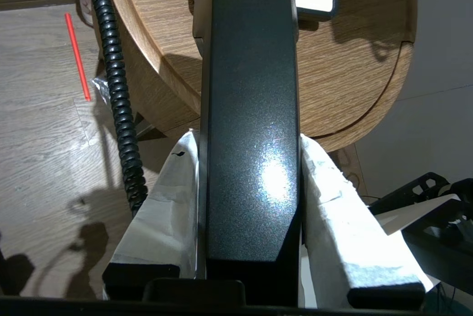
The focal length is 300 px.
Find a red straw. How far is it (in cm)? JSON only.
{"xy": [77, 57], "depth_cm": 79.2}
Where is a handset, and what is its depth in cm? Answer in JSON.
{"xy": [250, 125], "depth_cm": 10.1}
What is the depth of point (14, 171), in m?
0.719
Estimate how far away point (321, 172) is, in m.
0.092
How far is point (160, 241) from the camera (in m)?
0.071
